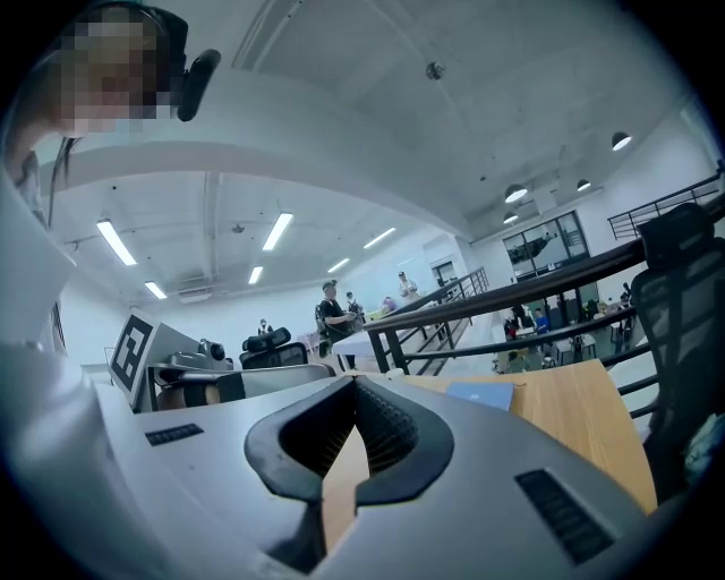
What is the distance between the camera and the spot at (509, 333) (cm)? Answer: 496.7 cm.
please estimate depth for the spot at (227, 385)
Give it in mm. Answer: 82 mm.
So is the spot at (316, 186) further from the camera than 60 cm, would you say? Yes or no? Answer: Yes.
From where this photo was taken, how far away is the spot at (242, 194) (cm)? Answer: 242.4 cm.
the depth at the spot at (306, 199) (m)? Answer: 3.255 m.
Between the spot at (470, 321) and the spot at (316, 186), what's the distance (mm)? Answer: 3195 mm.
